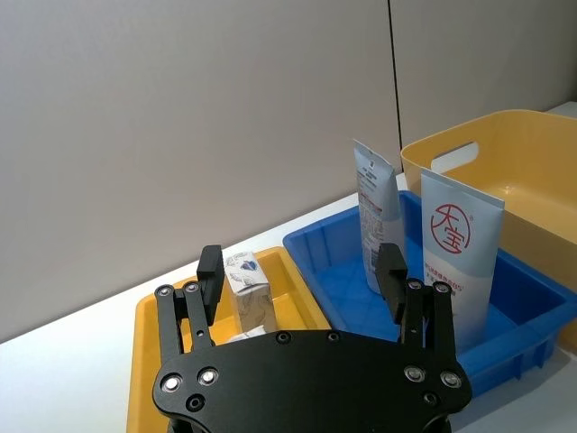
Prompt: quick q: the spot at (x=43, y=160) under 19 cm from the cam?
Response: No.

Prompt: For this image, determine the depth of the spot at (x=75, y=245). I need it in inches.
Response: 19.1 in.

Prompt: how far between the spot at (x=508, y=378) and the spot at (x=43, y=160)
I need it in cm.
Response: 54.8 cm.

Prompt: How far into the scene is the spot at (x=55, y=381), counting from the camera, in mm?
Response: 414 mm.

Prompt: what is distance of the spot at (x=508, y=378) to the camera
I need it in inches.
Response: 12.1 in.

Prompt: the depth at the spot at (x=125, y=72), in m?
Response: 0.433 m.

